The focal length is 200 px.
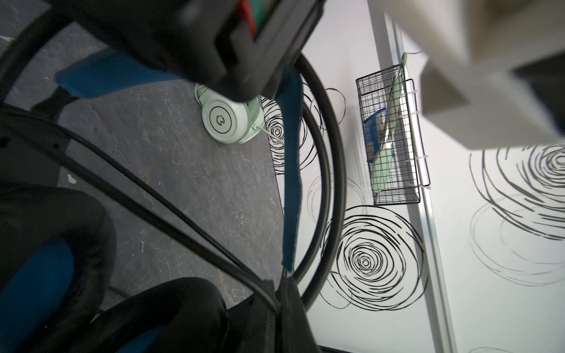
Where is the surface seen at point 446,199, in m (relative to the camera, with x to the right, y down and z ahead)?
(0.453, 0.060, 0.523)

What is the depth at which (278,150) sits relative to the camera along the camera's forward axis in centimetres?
73.0

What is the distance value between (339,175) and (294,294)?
54 millimetres

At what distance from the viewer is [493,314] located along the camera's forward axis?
0.502 m

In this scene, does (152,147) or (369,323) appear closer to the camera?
(152,147)

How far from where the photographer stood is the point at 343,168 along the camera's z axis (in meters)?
0.096

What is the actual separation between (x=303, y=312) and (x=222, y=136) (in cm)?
39.1

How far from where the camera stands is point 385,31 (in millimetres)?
549

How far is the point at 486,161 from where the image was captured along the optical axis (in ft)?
1.582

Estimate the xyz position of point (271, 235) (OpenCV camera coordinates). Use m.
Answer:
(-0.015, 0.173, 0.606)

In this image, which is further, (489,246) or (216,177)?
(489,246)

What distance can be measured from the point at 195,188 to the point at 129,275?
0.162 metres

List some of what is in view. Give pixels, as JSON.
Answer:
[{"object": "black cable", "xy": [175, 211]}]

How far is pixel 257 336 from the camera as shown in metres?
0.061

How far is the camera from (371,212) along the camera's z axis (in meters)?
0.618

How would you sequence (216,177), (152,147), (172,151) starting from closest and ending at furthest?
(152,147)
(172,151)
(216,177)

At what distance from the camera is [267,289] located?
0.081m

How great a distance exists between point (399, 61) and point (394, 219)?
41.2 cm
